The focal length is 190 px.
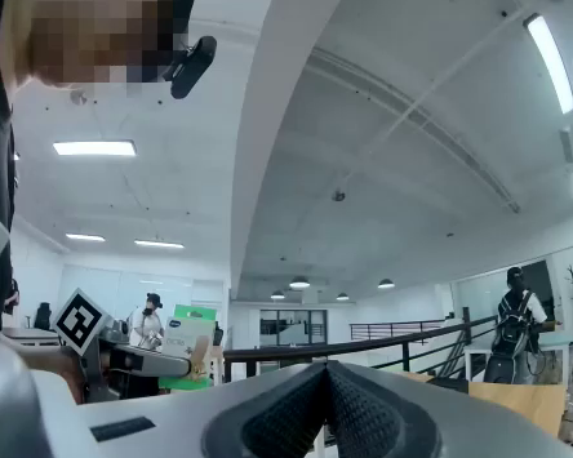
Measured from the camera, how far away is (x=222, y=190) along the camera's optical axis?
13.239 feet

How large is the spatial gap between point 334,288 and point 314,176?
4907 millimetres

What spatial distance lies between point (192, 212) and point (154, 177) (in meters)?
1.307

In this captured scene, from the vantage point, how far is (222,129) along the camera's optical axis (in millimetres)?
2778

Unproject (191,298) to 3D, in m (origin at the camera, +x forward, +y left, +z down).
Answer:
(5.283, 2.797, 1.892)

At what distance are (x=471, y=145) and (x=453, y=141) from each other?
0.303 meters

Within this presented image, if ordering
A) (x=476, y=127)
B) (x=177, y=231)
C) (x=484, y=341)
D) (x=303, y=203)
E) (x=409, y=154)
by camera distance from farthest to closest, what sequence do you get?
(x=177, y=231)
(x=303, y=203)
(x=409, y=154)
(x=476, y=127)
(x=484, y=341)

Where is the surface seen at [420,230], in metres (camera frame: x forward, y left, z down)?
(4.566, -3.595, -0.087)

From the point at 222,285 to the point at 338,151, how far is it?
473.7 centimetres

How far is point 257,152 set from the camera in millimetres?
1246

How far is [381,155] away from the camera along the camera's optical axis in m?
2.741

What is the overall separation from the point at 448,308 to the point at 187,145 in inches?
308.09

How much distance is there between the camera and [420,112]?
6.055 feet

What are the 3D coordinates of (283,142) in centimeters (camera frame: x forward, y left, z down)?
(279.0, 7.1, -123.6)

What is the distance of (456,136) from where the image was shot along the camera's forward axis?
1999 mm

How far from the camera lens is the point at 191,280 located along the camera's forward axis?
18.074 feet

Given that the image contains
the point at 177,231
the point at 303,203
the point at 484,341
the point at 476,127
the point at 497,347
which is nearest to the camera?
the point at 497,347

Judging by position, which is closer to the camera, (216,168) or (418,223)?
(216,168)

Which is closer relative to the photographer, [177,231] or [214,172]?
[214,172]

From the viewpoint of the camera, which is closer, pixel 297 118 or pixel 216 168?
pixel 297 118

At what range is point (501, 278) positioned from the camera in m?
3.420

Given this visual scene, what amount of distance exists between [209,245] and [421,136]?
5894 mm

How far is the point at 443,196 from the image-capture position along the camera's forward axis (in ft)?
10.765
